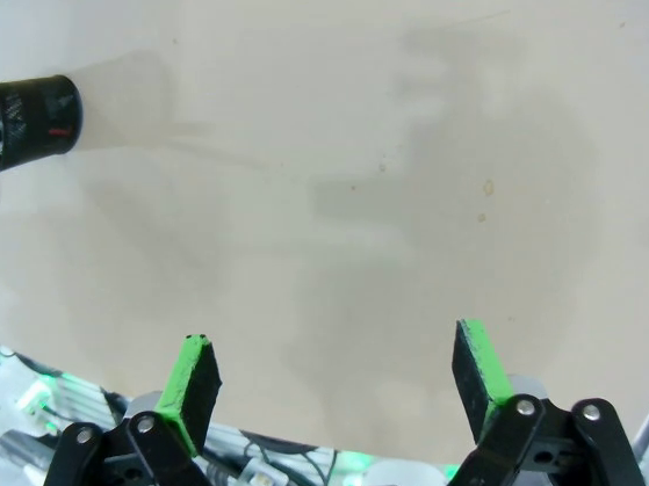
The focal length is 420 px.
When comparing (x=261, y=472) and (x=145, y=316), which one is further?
(x=261, y=472)

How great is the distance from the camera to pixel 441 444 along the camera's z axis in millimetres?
379

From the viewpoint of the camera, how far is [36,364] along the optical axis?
711 mm

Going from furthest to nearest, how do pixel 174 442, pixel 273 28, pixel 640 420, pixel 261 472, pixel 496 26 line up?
pixel 261 472 > pixel 640 420 > pixel 273 28 > pixel 496 26 > pixel 174 442

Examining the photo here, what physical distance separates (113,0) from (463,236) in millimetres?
356

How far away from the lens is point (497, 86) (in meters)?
0.259

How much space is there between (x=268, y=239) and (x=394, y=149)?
0.404 feet

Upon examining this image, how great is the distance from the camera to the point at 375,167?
0.298 meters

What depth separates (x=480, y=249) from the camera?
302mm

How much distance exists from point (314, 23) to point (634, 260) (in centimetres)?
30.9

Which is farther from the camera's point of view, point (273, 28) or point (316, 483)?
point (316, 483)

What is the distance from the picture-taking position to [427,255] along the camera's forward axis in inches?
12.32

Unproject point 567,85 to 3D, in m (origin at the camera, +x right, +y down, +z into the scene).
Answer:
(0.170, -0.110, 0.246)

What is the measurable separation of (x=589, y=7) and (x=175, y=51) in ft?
1.035

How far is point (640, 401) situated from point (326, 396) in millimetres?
323

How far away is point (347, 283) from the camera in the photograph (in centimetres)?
33.6

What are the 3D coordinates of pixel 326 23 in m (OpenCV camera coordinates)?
(0.001, -0.155, 0.269)

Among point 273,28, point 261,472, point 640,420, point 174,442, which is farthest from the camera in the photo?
point 261,472

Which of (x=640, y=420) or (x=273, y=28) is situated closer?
(x=273, y=28)

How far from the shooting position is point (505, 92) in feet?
0.849

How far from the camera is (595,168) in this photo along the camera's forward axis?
0.261m

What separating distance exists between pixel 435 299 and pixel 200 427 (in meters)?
0.252

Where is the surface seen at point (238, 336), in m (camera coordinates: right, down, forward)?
(-0.080, 0.088, 0.379)
